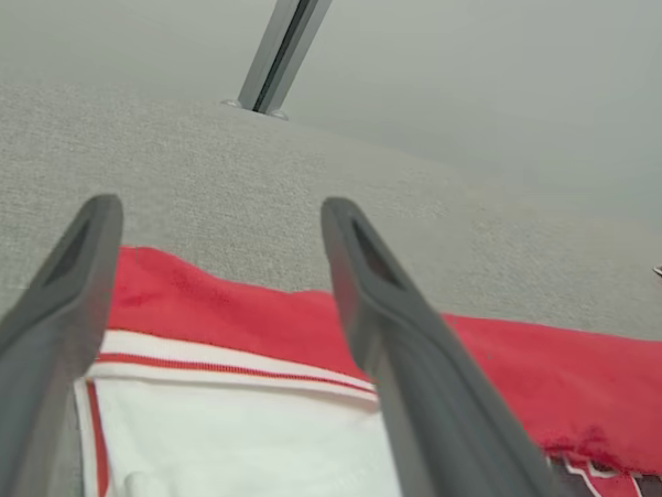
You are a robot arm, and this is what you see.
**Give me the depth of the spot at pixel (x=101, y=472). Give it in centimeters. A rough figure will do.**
Depth: 18 cm.

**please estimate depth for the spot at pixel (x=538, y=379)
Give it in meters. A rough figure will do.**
Somewhere near 0.30 m.

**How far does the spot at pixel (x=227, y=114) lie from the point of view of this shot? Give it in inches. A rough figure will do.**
About 17 in from the camera.

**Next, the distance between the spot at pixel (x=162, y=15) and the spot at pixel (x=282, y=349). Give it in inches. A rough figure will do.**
Just about 22 in.

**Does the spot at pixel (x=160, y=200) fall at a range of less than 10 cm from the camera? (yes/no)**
no

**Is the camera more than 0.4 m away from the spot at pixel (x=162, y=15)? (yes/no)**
yes

